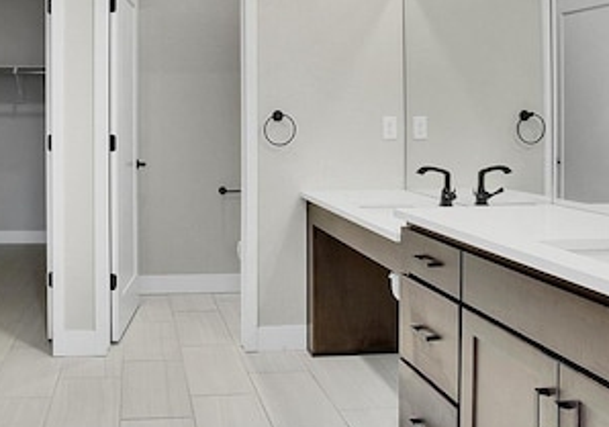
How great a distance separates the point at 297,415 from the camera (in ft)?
8.48

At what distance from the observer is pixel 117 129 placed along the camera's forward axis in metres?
3.06

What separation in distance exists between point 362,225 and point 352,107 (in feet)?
3.07

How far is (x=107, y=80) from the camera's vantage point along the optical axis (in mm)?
2936

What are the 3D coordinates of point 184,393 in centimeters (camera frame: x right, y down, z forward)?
(-52, 75, 270)

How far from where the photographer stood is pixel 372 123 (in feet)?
11.1

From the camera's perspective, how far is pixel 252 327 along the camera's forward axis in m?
3.27

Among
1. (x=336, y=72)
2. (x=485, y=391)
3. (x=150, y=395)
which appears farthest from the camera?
(x=336, y=72)

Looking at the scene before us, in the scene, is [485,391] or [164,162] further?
[164,162]

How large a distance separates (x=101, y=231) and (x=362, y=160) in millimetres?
1386

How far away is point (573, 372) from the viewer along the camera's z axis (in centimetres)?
142

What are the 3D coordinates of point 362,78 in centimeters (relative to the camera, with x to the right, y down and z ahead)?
(28, -70, 333)

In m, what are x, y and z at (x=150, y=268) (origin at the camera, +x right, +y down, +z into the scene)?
(-1.02, 0.36, 4.10)

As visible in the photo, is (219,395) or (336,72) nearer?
(219,395)

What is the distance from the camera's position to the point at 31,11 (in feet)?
17.4

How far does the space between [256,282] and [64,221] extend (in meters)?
1.02

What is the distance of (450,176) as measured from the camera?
9.74 ft

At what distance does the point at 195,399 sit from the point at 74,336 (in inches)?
30.6

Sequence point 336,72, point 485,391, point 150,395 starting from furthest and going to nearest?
point 336,72
point 150,395
point 485,391

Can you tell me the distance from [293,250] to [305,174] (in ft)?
1.29

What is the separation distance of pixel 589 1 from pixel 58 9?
7.19 feet

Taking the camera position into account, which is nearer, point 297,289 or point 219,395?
point 219,395

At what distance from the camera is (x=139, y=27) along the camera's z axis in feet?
12.7
